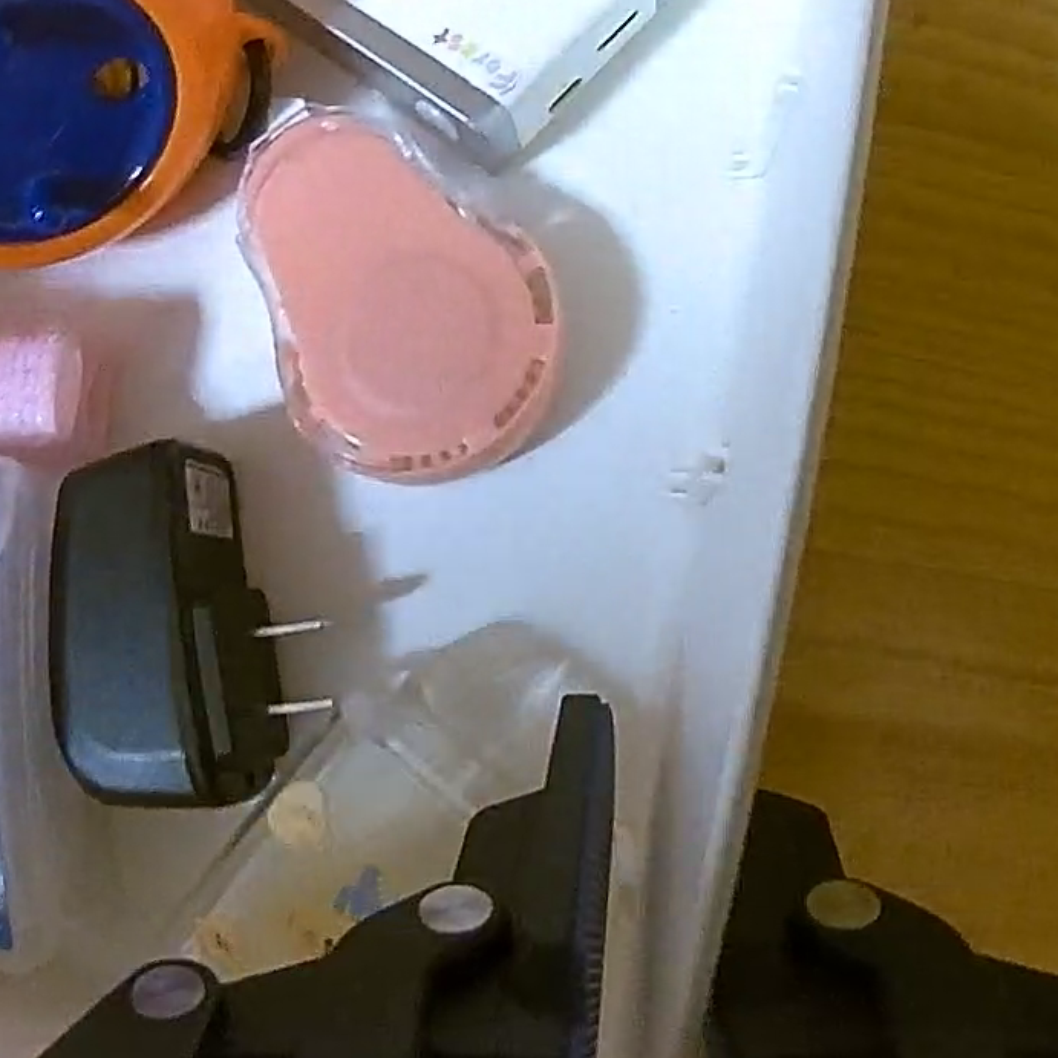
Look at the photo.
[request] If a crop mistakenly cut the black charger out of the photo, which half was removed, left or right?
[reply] left
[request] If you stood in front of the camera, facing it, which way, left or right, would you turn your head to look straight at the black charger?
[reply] right
